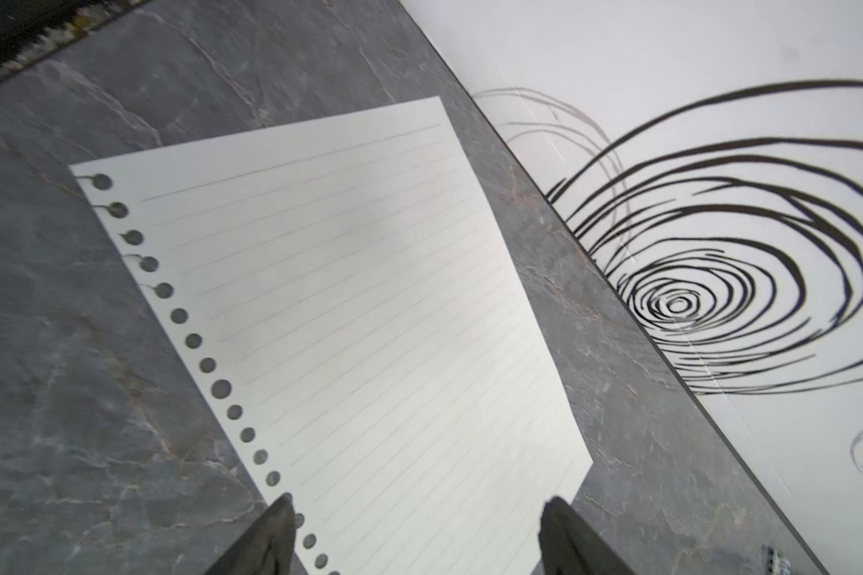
Projected onto the approach axis, the distance from the fingertips to the spiral @ (748, 234) comes to 7 inches.
Depth aside, aligning with the spiral @ (748, 234) needs a move of 10 inches right and 1 inch up.
To center on the lined page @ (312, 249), the arm must translate left.
The lined page lies ahead of the gripper tips, along the gripper axis, by 3 inches.
